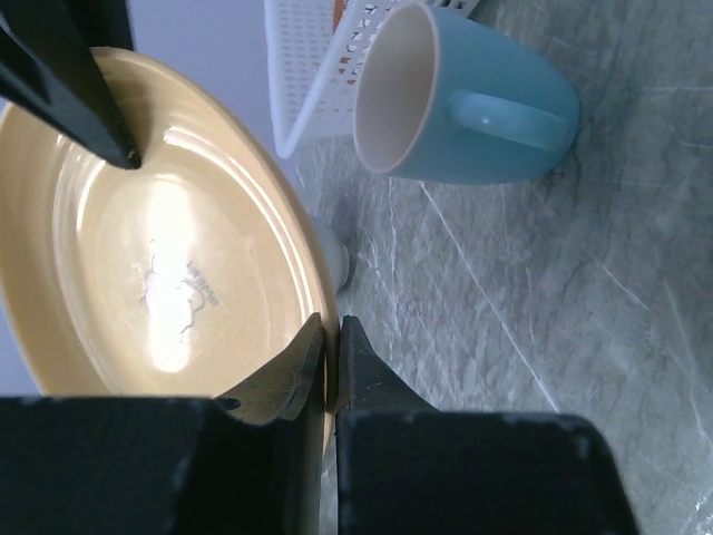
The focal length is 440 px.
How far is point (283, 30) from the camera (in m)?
0.453
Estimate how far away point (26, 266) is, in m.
0.218
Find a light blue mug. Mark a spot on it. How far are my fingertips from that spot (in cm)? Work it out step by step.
Where the fingertips would meet: at (337, 322), depth ≈ 14.9 cm
Light blue mug: at (459, 106), depth ≈ 17.6 cm
Ahead = object depth − fingertip depth = 17.6 − 14.9 = 2.7 cm
Right of the fingertips ≈ 4.8 cm
Down from the fingertips ≈ -8.4 cm
Straight-line distance = √(ahead² + right² + down²) = √(2.7² + 4.8² + (-8.4)²) = 10.0 cm
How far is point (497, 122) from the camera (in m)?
0.164
